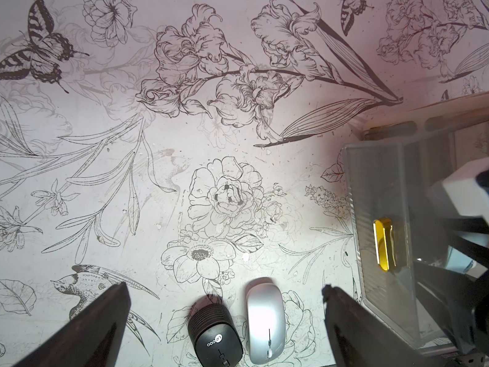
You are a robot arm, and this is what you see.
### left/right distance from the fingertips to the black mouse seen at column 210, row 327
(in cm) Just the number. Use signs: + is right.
-2.0

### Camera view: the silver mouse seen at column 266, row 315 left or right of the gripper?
right

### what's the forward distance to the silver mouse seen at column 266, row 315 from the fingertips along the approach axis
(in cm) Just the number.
11.3

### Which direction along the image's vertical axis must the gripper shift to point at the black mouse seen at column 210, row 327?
down

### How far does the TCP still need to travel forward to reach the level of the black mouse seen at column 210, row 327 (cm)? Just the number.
9.2

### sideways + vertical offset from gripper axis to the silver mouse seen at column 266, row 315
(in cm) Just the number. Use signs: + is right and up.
[5.4, -19.6]

